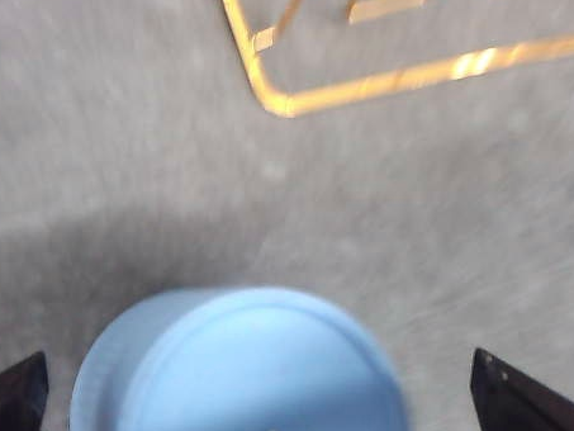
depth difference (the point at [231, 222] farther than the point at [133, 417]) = 13 cm
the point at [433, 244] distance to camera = 25 cm
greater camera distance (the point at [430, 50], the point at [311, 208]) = The point at [430, 50]
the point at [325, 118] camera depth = 26 cm
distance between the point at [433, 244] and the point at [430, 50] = 10 cm
